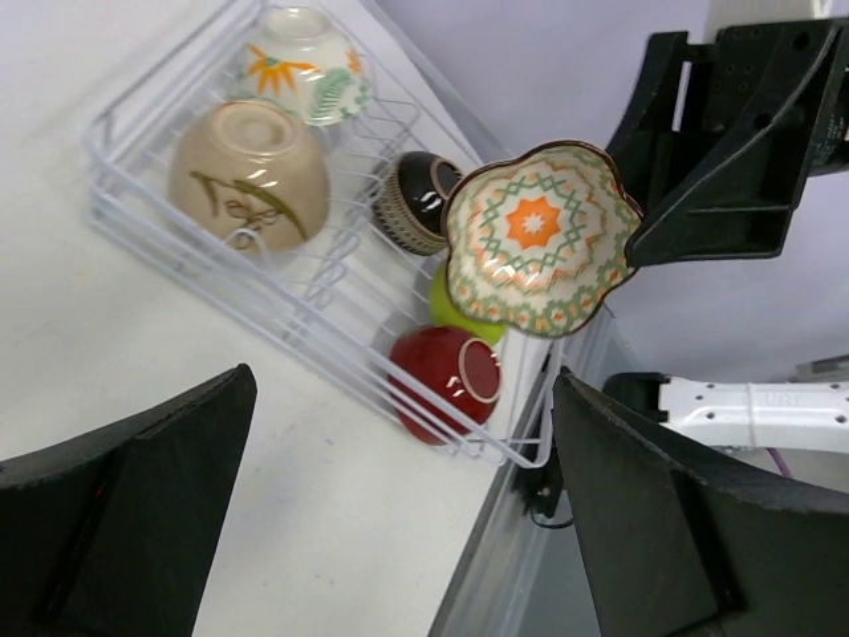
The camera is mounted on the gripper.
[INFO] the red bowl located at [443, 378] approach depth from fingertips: 164 mm
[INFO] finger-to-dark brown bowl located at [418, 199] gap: 377 mm
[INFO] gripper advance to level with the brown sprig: 203 mm
